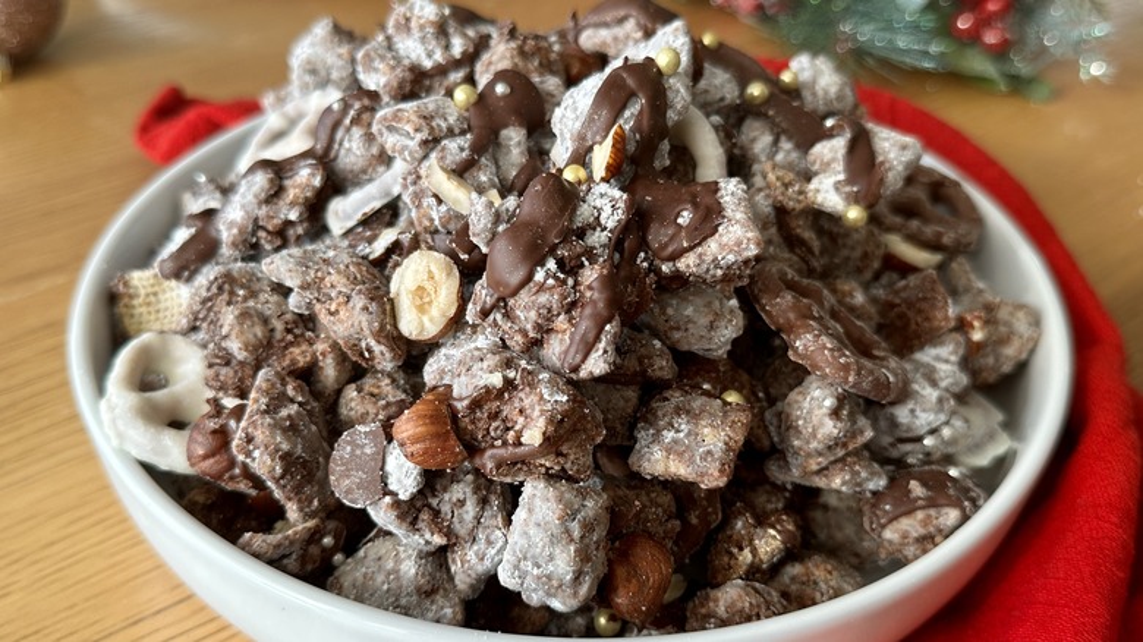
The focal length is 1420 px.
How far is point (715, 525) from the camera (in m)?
0.26
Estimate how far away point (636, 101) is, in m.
0.26
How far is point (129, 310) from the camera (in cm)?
29.3
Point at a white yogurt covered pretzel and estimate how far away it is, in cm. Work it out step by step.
Position in the image: (156, 397)
Edges: (147, 462), (163, 333)
Apparent size = sqrt((163 - 147)^2 + (462 - 333)^2) = 130 px
True size: about 2.5 cm
Depth = focal length * true size / apparent size = 1420 * 2.5 / 130 = 27.3 cm
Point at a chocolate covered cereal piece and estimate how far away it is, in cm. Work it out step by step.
Position in the image: (515, 412)
Edges: (433, 353), (591, 466)
Apparent size = sqrt((591 - 433)^2 + (466 - 353)^2) = 194 px
True size: about 3.3 cm
Depth = focal length * true size / apparent size = 1420 * 3.3 / 194 = 24.2 cm
